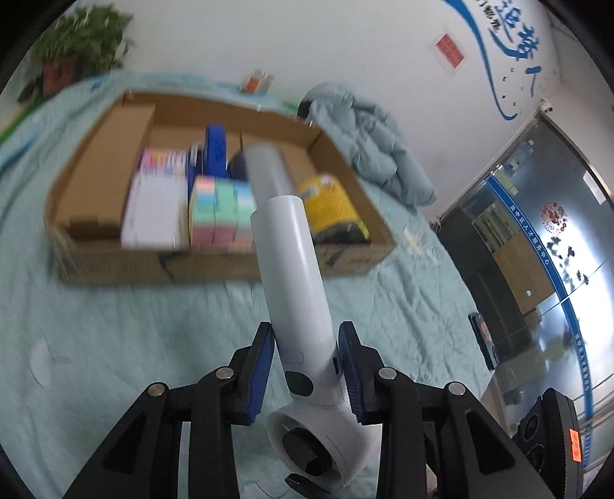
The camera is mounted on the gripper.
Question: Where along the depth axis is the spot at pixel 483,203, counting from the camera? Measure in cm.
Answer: approx. 182.5 cm

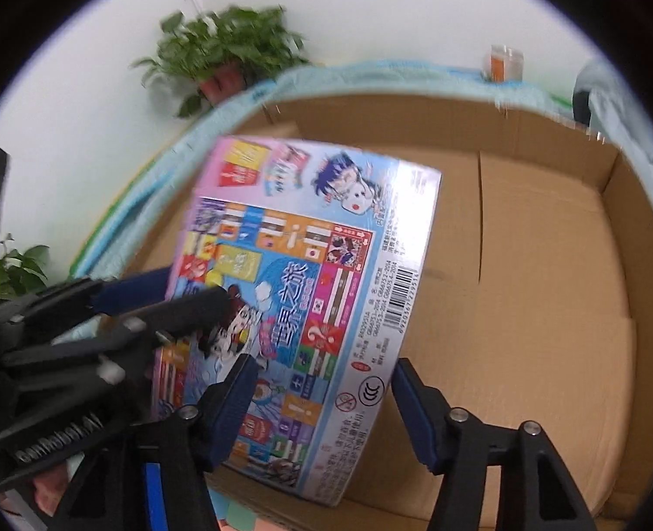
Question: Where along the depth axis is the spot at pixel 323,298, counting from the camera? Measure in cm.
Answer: approx. 11.6 cm

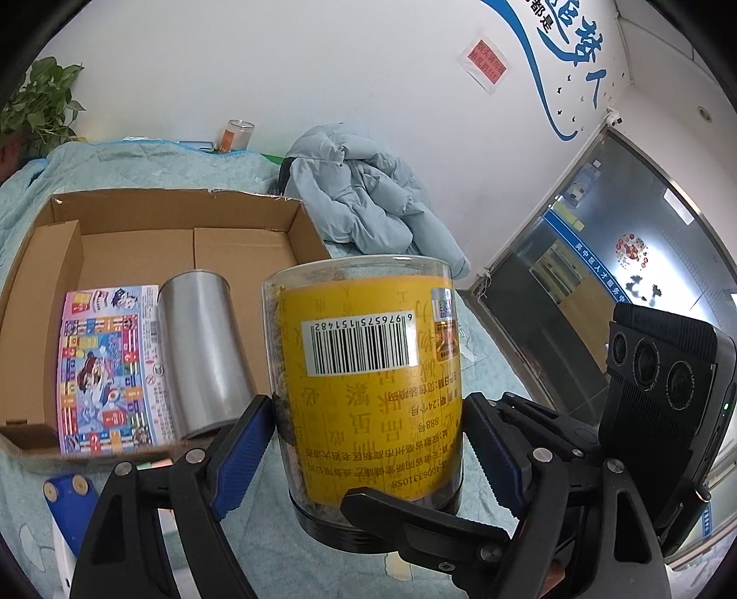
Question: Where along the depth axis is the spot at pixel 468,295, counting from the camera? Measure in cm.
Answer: approx. 236.5 cm

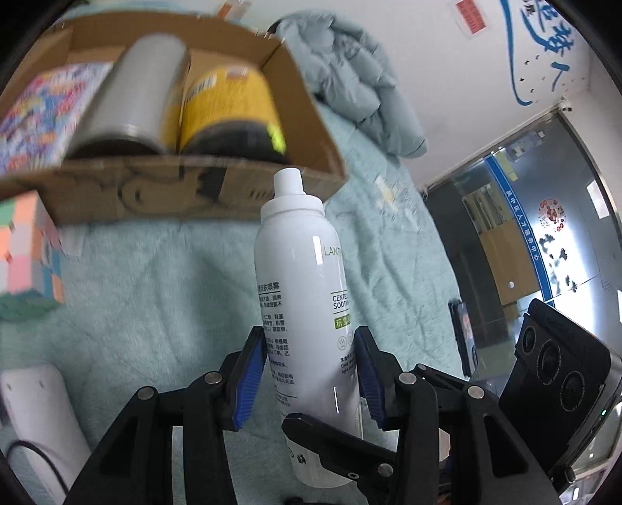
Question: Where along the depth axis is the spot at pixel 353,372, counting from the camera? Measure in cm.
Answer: approx. 11.3 cm

